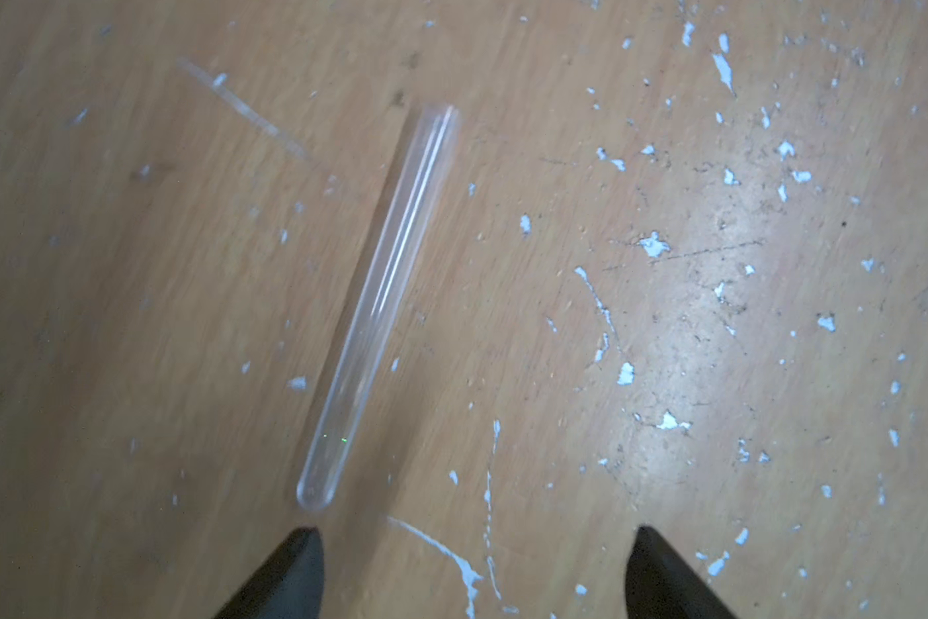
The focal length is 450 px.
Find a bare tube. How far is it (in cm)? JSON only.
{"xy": [379, 309], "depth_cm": 17.5}
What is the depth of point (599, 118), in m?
0.180
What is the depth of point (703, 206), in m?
0.182
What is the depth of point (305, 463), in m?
0.173
